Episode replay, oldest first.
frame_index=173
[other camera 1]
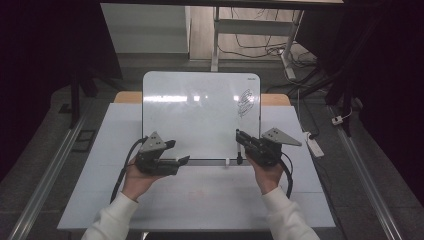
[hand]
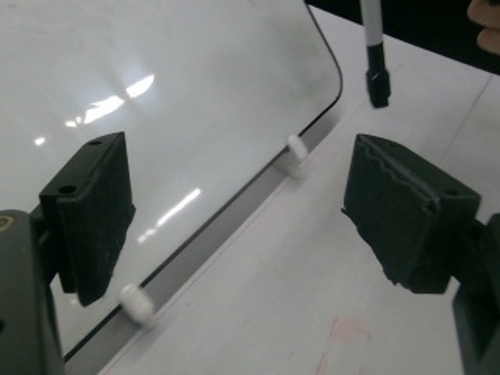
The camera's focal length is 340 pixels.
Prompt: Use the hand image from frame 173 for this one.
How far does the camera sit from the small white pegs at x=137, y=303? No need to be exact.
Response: 18 cm

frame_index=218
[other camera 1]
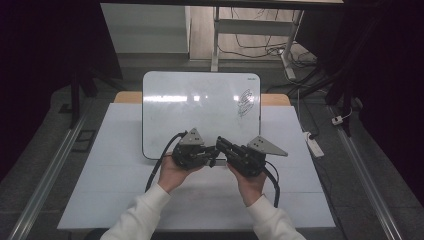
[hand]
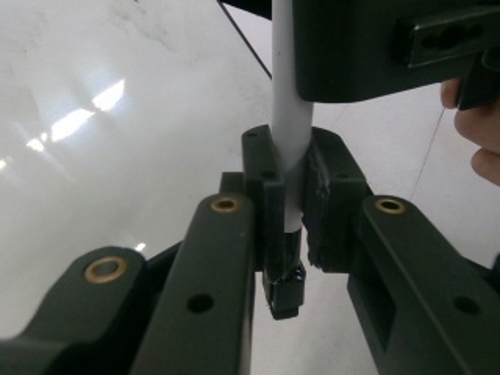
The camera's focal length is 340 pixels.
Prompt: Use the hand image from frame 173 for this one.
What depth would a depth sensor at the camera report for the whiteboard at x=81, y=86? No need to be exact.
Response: 18 cm

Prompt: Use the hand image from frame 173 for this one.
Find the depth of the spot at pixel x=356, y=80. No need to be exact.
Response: 41 cm

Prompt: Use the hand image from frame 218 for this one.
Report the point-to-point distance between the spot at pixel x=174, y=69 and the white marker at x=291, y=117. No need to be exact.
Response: 15 cm

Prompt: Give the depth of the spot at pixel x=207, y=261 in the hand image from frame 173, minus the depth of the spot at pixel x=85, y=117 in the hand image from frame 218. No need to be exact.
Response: 6 cm

